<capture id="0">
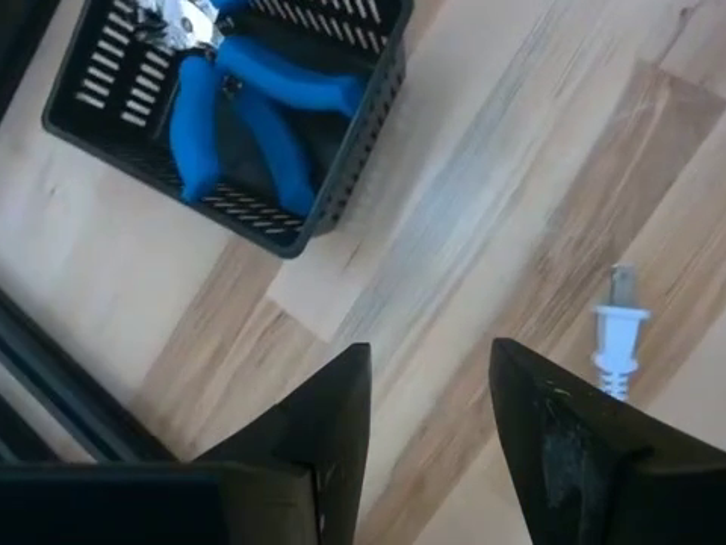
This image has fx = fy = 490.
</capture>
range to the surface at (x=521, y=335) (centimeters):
21.4
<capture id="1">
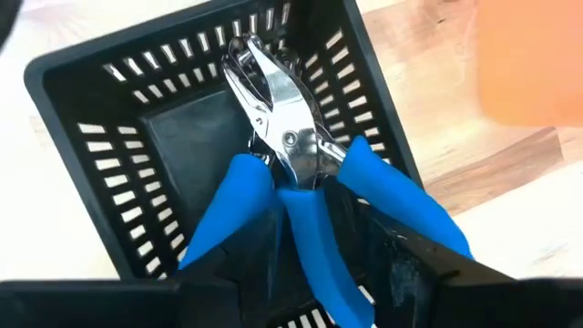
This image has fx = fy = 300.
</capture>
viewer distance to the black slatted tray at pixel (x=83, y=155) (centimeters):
10.3
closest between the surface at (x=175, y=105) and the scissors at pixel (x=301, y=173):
scissors at pixel (x=301, y=173)
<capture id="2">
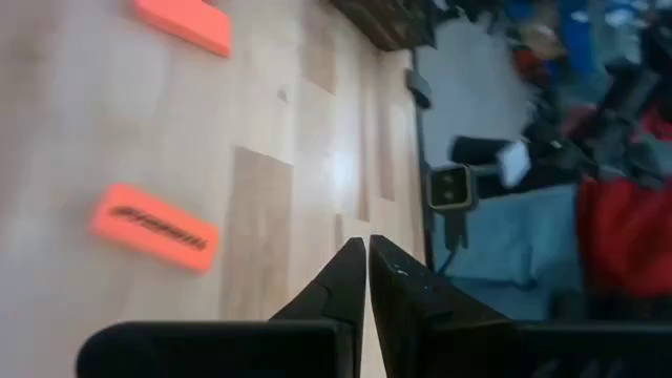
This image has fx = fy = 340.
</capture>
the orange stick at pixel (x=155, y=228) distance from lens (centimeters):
14.8
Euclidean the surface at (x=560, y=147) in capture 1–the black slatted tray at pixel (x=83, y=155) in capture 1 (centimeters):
27.0
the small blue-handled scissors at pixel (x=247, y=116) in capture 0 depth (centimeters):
24.3
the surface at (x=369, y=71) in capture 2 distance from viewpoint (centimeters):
33.7
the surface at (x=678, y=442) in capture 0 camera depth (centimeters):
6.0
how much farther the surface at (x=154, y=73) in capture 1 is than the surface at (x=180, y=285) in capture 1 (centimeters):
9.0
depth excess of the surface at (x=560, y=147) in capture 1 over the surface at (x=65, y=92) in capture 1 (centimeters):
9.4
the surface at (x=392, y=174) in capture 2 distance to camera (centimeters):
33.3
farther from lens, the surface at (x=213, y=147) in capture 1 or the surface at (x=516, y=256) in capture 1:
surface at (x=516, y=256) in capture 1
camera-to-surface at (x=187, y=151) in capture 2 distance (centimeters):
17.7
